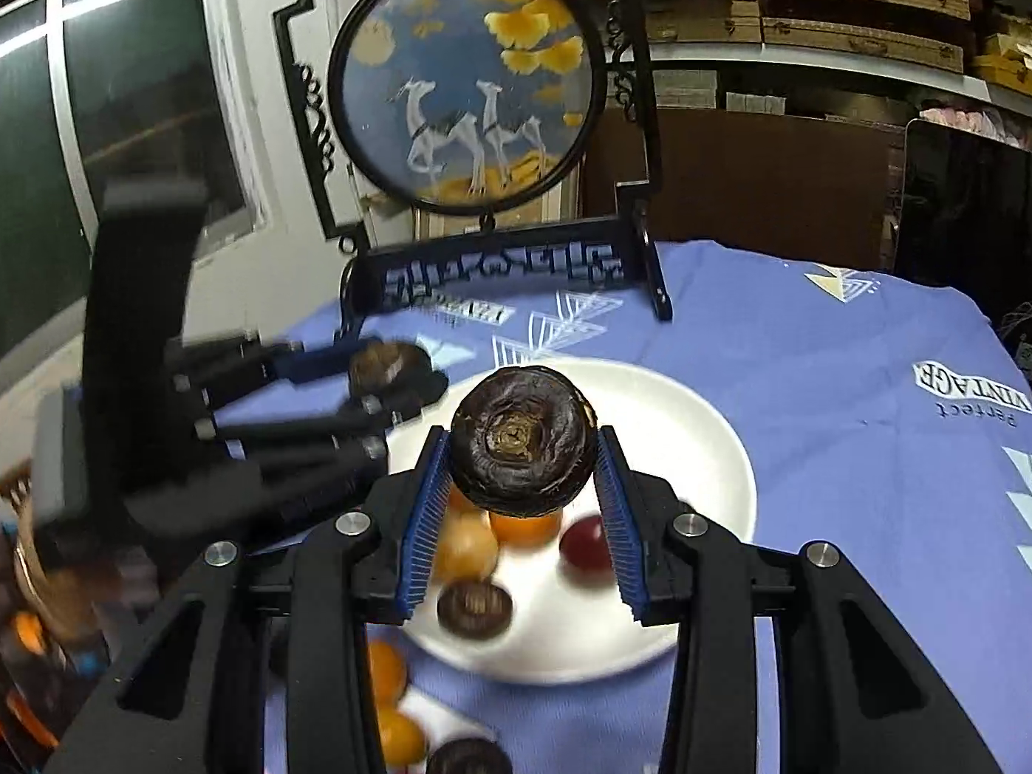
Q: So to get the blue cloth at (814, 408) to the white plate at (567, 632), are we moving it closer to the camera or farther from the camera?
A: closer
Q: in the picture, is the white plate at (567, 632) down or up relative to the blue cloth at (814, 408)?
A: down
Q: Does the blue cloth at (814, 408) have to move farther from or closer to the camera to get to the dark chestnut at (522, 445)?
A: closer
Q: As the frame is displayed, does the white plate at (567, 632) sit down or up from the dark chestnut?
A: down
